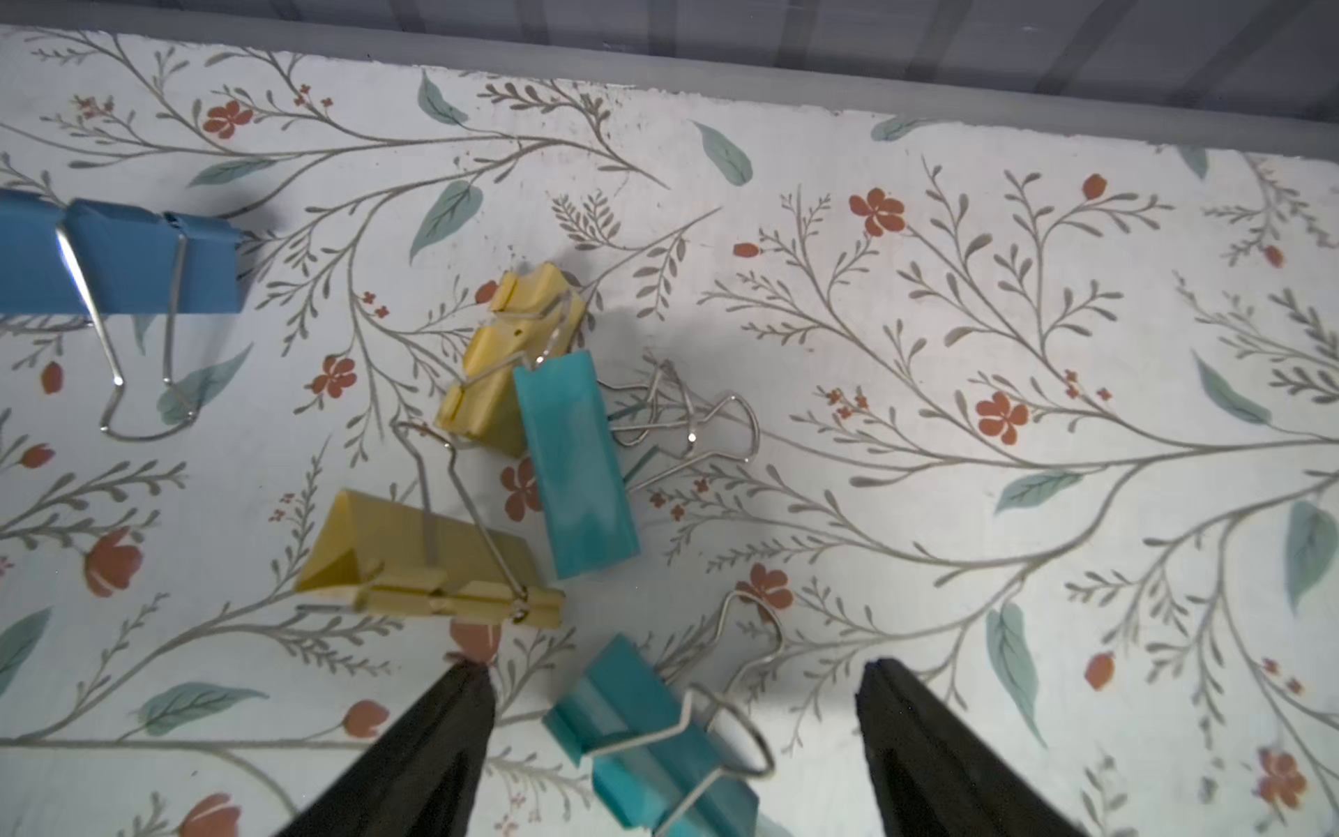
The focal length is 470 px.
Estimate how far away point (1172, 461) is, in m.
0.142
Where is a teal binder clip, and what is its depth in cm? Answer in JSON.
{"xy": [569, 431], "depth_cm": 11.5}
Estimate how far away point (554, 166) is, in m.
0.167
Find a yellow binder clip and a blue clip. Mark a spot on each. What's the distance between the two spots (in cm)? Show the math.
Yellow binder clip: at (537, 303), depth ≈ 12.8 cm
Blue clip: at (123, 239), depth ≈ 12.2 cm
Gap across the image ≈ 10.8 cm
Depth gap = 12.8 - 12.2 = 0.6 cm
Total distance = √(gap across the image² + depth gap²) = √(10.8² + 0.6²) = 10.8 cm
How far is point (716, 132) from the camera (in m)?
0.171
